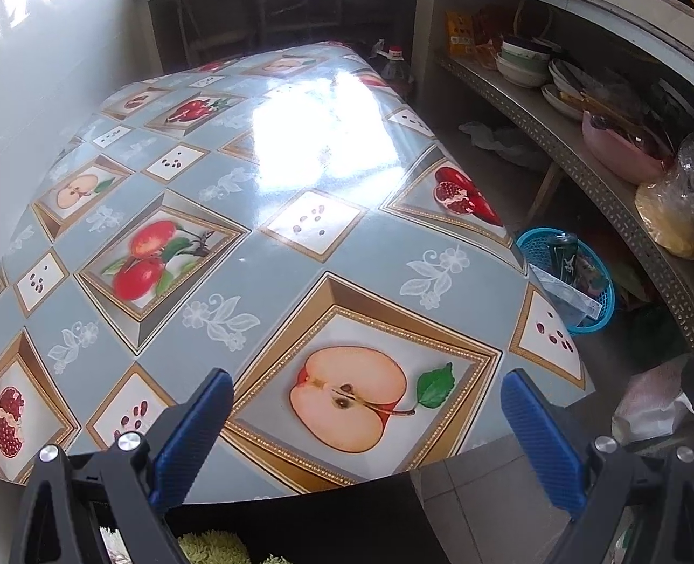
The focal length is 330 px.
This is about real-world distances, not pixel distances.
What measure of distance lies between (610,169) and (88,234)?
0.909m

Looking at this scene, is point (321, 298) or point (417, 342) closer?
point (417, 342)

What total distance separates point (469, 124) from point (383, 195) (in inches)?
45.52

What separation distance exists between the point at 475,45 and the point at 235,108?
943 millimetres

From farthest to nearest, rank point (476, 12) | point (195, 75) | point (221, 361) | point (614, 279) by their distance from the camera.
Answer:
point (476, 12)
point (614, 279)
point (195, 75)
point (221, 361)

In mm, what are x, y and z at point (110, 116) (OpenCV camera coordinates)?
(-450, -310, 449)

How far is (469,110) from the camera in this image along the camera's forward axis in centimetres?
115.8

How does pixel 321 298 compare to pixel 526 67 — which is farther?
pixel 526 67

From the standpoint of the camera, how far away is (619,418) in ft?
1.735

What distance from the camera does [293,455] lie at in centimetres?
16.7

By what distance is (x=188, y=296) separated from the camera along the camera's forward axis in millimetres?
229

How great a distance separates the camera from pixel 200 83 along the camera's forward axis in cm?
49.8

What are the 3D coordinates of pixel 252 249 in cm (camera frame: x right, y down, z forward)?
(-7.5, -2.5, 25.4)

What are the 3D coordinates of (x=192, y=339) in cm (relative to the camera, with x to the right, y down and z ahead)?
(-10.7, 3.9, 20.9)

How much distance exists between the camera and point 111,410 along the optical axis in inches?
6.91

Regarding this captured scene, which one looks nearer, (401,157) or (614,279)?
(401,157)

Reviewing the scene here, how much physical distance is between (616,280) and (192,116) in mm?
967

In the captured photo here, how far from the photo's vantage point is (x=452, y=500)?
522 millimetres

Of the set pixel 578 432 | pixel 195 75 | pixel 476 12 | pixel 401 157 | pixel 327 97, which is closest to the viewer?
pixel 578 432

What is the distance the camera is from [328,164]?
316mm

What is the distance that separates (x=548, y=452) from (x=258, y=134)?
398mm

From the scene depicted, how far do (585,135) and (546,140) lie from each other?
0.101 m

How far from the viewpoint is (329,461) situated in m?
0.165
